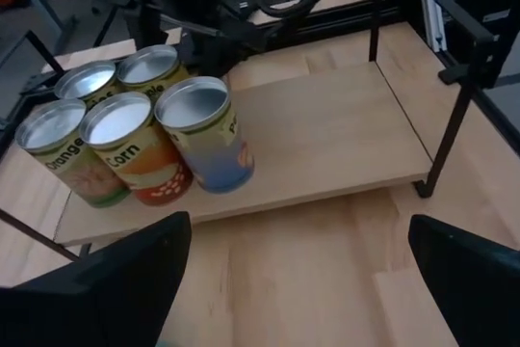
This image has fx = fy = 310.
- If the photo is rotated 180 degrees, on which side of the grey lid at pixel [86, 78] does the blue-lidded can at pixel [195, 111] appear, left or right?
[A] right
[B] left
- B
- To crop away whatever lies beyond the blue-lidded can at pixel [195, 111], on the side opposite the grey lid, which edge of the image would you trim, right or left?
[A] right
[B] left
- A
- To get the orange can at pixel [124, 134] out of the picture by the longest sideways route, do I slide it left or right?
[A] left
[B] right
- B
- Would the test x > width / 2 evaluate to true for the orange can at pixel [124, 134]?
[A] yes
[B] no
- B
